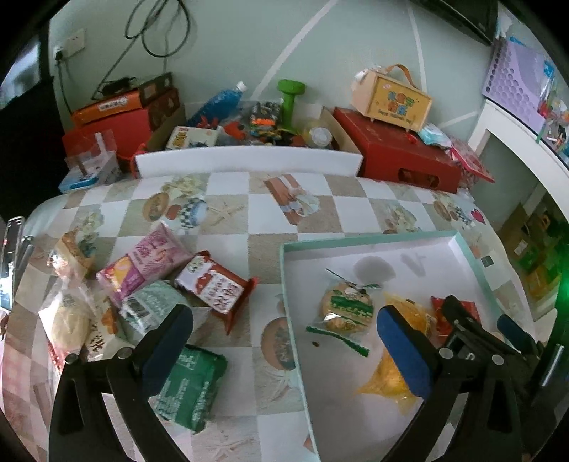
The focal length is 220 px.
The surface at (120, 241) appears at a camera distance of 22.9 cm.
The segment joining the yellow packet at pixel (389, 372) and the green dumbbell at pixel (289, 102) has a length of 58.9 cm.
From the viewpoint of this photo, the yellow packet at pixel (389, 372) is 15.3 cm away.
Subtracting the depth of the pink pack at pixel (142, 264) from that of the green dumbbell at pixel (289, 102) gives 29.8 cm.
The pale green pack at pixel (151, 307) lies at roughly 15.3 cm from the camera.
